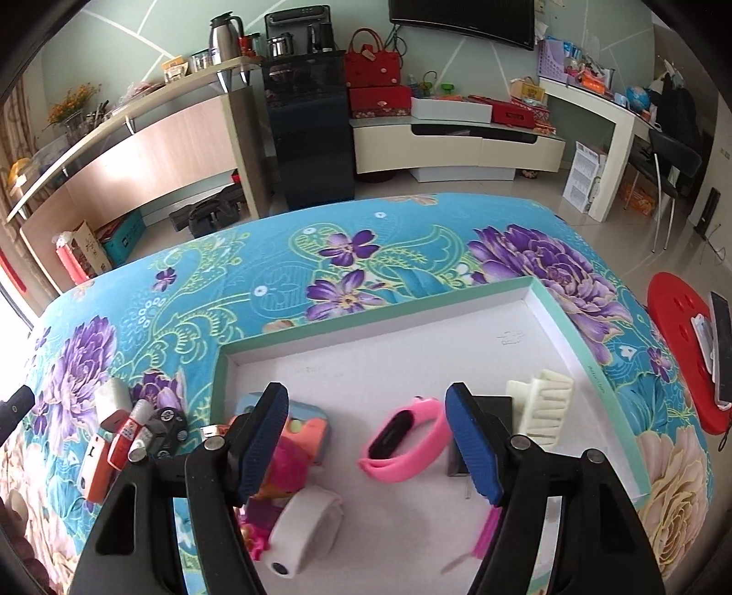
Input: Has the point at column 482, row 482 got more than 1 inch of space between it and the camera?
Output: Yes
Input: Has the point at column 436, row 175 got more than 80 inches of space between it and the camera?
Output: No
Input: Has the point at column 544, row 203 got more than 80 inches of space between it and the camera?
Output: No
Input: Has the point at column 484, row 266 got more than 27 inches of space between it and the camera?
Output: No
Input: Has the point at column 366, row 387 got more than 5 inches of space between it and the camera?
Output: Yes
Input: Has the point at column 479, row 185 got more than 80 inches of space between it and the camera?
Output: No
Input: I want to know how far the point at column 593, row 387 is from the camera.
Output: 6.6 inches
